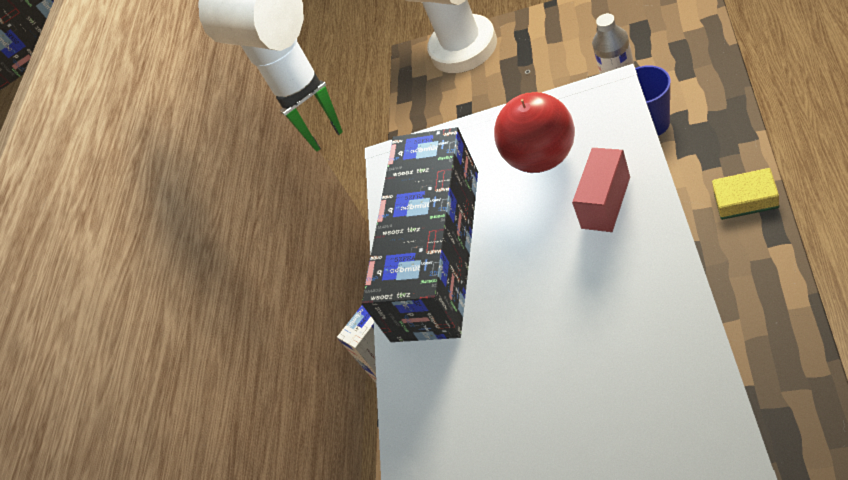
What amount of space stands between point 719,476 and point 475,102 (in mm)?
1108

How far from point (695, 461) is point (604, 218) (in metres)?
0.23

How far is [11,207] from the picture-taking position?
109.1cm

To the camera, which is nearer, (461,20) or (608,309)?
(608,309)

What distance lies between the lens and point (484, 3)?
2.80 metres

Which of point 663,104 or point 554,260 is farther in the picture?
point 663,104

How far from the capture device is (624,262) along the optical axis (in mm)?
790

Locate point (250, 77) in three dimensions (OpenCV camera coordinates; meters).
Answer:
(-0.368, -0.345, 1.841)

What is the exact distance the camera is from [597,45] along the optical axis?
147.9 cm

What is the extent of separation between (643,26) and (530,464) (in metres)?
1.13

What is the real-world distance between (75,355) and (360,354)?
38.0cm

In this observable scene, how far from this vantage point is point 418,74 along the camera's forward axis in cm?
176.7

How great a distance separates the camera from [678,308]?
0.74 metres

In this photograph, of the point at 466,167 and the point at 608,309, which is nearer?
the point at 608,309

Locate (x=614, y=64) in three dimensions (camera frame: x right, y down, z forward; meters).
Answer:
(0.328, -0.302, 1.492)

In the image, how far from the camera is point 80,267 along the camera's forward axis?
1194 mm

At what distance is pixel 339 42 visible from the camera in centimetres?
294.9
